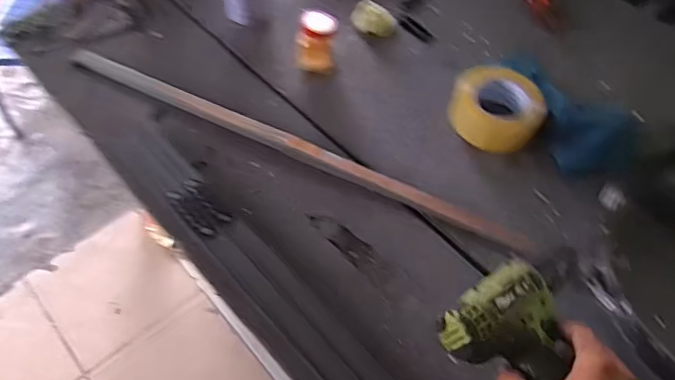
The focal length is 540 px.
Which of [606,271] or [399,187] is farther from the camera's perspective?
[399,187]

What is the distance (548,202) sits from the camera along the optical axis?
2.356ft

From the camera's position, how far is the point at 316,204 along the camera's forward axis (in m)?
0.710

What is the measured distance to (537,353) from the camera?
0.507 meters

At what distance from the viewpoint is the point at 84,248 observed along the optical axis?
1.781m

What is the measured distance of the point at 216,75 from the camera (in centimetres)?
82.0

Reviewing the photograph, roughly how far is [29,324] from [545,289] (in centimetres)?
161.4

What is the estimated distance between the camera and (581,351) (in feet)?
1.542

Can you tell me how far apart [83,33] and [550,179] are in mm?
749

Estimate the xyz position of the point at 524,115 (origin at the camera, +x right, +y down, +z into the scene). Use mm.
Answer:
(257, -102, 743)

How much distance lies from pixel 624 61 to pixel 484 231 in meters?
0.455

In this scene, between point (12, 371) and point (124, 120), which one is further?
point (12, 371)

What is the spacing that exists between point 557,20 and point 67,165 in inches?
67.82

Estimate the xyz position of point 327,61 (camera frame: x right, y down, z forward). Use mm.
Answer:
(-16, -193, 803)

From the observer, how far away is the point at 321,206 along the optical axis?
709 millimetres

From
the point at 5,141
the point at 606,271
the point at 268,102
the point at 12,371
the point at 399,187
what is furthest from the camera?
the point at 5,141

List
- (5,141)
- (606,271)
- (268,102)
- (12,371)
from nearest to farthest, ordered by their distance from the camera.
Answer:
(606,271) → (268,102) → (12,371) → (5,141)

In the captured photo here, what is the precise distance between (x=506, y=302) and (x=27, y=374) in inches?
62.95

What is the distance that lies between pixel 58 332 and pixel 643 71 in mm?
1690

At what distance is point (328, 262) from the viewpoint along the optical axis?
2.185ft

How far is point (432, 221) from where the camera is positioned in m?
0.693

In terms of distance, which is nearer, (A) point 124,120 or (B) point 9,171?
(A) point 124,120

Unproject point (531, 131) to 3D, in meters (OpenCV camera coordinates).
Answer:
(0.268, -0.080, 0.744)
